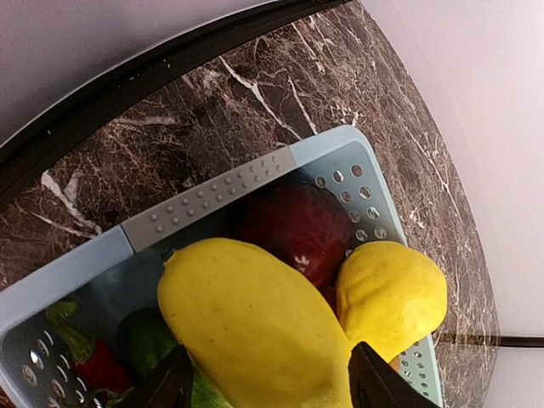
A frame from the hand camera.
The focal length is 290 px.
I need to move sideways to line up with the dark red fruit @ (293, 224), and the move is one centimetre to the right.
To bring the tool in line with the yellow lemon, nudge it right.
Getting the fingertips onto the long yellow fruit @ (251, 315) requires moving one centimetre to the left, two centimetres up and zero centimetres forward.
In the tool frame, the up-or-down offset from the tool line to the dark red fruit @ (293, 224) is two centimetres up.
Moving straight along its axis, the tool tip reaches the level of the dark red fruit @ (293, 224) after seven centimetres.
